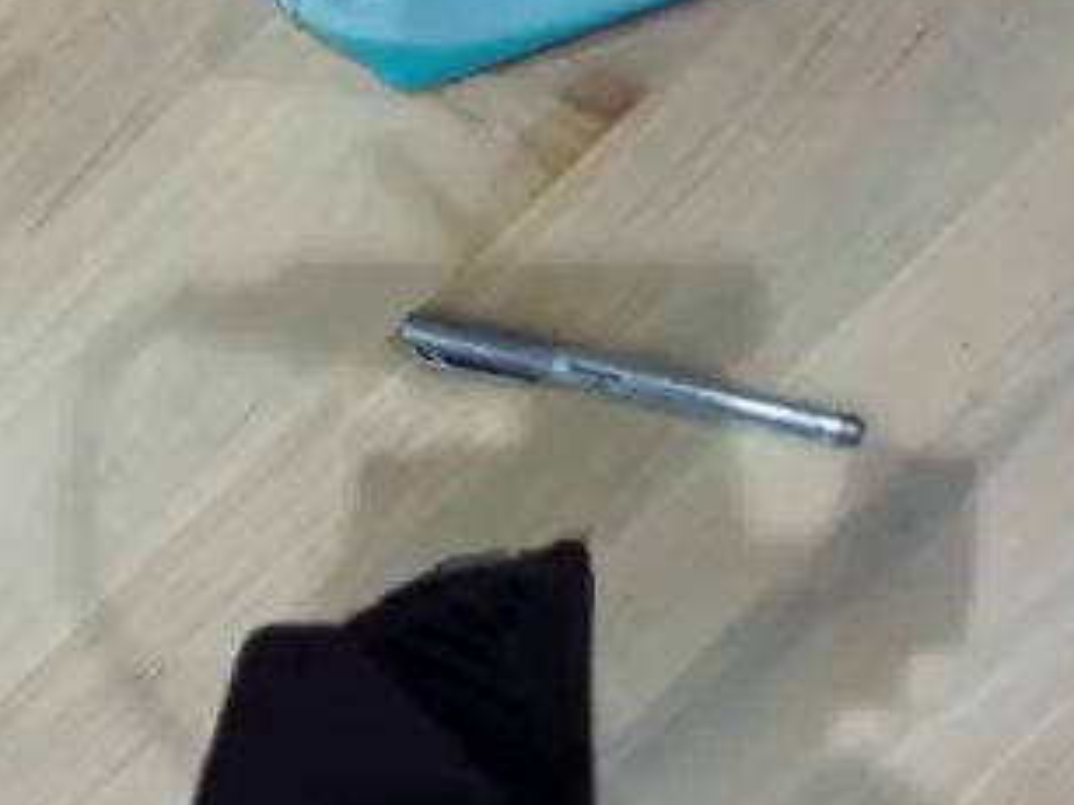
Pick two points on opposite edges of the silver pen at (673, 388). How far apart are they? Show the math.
True span ≈ 14.2 cm
Endpoints: (399, 333), (863, 426)
Span in the image = √((863 - 399)² + (426 - 333)²) = 473 px
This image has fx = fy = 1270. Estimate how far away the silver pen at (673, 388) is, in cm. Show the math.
Distance from the camera = focal length × true span / span in the image = 1270 × 14.2 / 473 = 38.1 cm
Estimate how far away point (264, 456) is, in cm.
38.0
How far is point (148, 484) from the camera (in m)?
0.378
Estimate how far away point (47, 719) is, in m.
0.380
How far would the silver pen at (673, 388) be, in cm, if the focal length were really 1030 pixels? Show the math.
Distance from the camera = focal length × true span / span in the image = 1030 × 14.2 / 473 = 30.9 cm
